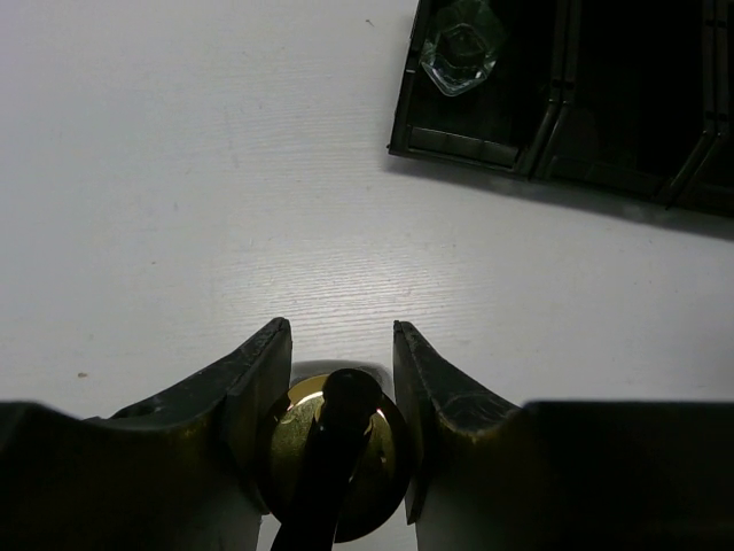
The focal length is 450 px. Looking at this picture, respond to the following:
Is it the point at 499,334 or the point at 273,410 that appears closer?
the point at 273,410

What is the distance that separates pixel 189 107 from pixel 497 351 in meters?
0.347

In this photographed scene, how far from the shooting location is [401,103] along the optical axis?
1.159 ft

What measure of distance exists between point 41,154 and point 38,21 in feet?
0.462

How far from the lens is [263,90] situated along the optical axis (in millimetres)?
417

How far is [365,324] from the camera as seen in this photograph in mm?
369

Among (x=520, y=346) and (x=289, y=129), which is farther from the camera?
(x=289, y=129)

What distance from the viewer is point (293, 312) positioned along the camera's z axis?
368 millimetres

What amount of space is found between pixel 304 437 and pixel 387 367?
26.7 centimetres

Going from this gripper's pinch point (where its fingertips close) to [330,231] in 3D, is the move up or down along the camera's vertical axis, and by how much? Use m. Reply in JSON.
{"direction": "up", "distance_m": 0.058}

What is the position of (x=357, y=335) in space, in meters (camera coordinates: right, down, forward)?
(-0.001, 0.045, 0.366)

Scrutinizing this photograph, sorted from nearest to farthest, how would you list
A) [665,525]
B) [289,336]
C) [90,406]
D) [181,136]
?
1. [665,525]
2. [289,336]
3. [90,406]
4. [181,136]

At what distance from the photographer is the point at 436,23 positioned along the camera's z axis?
37.8 centimetres

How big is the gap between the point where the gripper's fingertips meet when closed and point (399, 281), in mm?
233

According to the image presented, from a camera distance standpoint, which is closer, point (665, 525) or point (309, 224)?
point (665, 525)

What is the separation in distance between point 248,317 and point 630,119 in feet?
1.309

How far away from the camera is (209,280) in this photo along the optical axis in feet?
1.217

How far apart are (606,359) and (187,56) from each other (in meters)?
0.463

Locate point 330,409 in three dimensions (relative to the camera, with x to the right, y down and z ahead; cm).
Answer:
(-0.6, 2.7, 9.4)

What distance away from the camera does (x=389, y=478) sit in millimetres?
102

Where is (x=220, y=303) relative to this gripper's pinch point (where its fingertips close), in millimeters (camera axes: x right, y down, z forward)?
(-107, 3, 217)

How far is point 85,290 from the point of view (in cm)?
36.3

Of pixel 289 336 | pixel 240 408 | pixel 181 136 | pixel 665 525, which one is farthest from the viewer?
pixel 181 136

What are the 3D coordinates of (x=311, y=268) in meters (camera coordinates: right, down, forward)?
(-0.039, -0.010, 0.378)

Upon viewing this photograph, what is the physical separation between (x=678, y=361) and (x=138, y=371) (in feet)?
1.450

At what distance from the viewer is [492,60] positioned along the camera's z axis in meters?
0.404

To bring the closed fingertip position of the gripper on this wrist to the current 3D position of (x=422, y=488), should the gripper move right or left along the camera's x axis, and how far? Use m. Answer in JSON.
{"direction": "right", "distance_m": 0.018}
